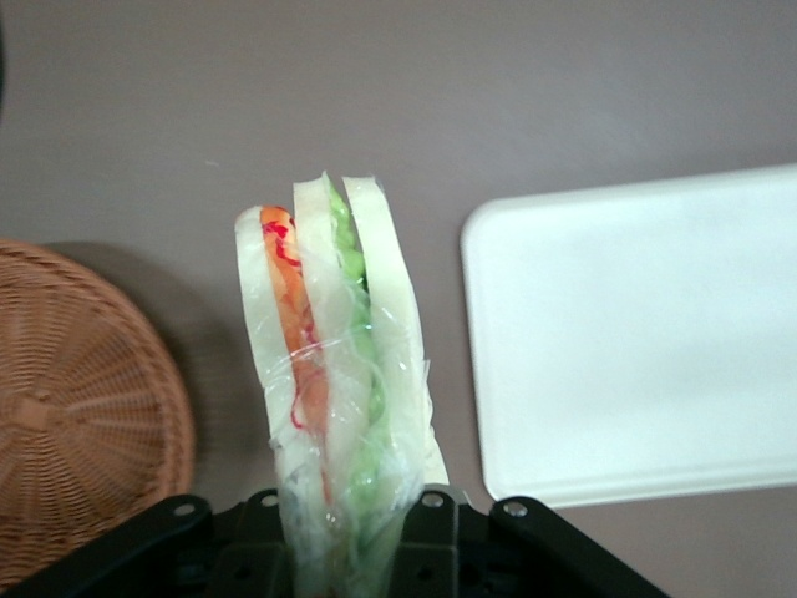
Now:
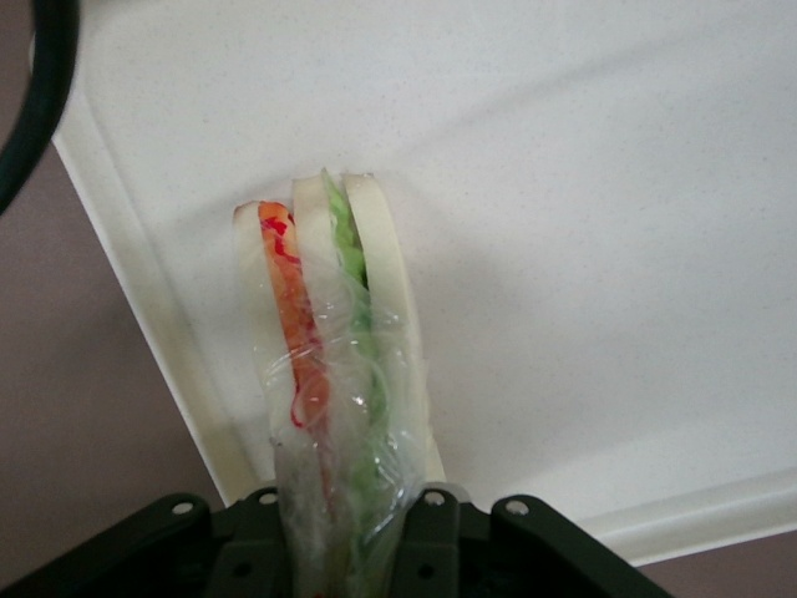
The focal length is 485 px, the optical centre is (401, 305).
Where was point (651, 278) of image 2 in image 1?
[688, 355]
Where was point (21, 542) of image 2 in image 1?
hidden
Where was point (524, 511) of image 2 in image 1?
on the gripper
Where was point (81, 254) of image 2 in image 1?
[440, 295]
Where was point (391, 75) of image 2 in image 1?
[600, 250]
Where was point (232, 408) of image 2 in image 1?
[488, 379]
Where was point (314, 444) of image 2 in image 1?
moved
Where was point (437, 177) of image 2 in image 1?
[608, 294]
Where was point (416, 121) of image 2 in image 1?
[605, 270]
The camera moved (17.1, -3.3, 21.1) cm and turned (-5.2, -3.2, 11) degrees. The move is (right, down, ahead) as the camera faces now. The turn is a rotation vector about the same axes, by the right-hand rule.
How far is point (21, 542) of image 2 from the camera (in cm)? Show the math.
In image 1: hidden, so can't triangulate
Depth by eye: about 21.8 cm
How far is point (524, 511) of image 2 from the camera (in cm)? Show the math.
In image 1: it moves with the camera, so can't triangulate
Depth by eye: about 11.1 cm
